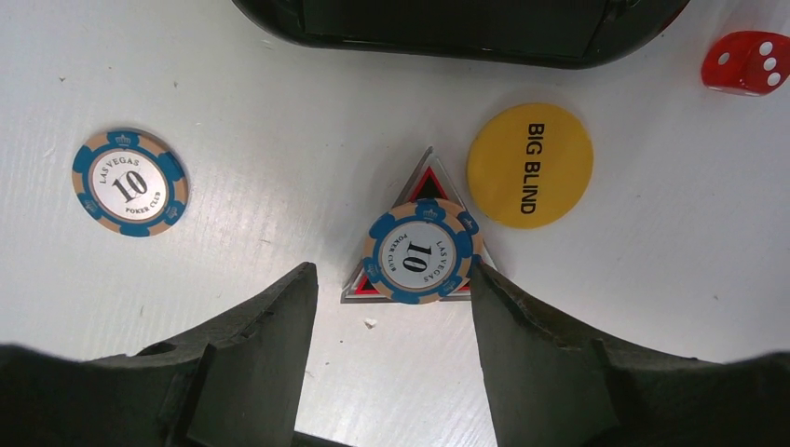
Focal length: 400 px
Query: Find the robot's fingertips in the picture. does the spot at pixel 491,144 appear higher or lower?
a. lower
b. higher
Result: b.
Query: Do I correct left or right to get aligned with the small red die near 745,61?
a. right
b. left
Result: a.
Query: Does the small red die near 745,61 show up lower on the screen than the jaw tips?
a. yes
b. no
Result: b.
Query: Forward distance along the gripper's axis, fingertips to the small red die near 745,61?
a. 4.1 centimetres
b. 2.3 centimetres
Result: a.
